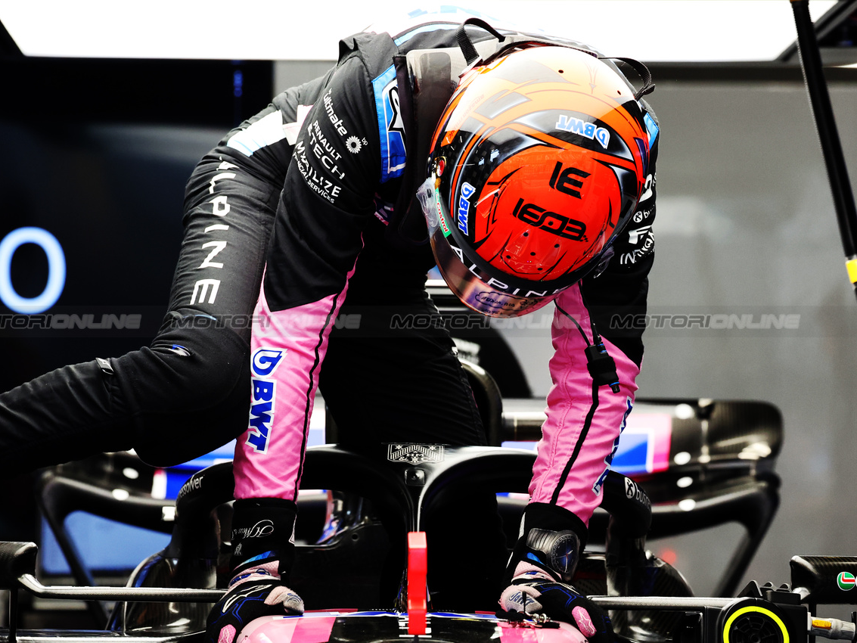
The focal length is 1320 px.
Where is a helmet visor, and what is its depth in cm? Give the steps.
Location: (473, 274)
Edges: (417, 193), (517, 316)
Apparent span = sqrt((517 - 417)^2 + (316 - 193)^2) = 159 px
Physical span: about 18.8 cm
Distance from the camera = focal length * physical span / apparent span = 1320 * 18.8 / 159 = 156.1 cm
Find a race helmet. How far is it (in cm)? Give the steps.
Location: (532, 177)
Edges: (479, 310), (582, 52)
Apparent span = sqrt((582 - 479)^2 + (310 - 52)^2) = 278 px
Physical span: about 31.2 cm
Distance from the camera = focal length * physical span / apparent span = 1320 * 31.2 / 278 = 148.1 cm
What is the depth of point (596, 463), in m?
1.64
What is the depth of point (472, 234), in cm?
149.5
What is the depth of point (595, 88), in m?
1.49
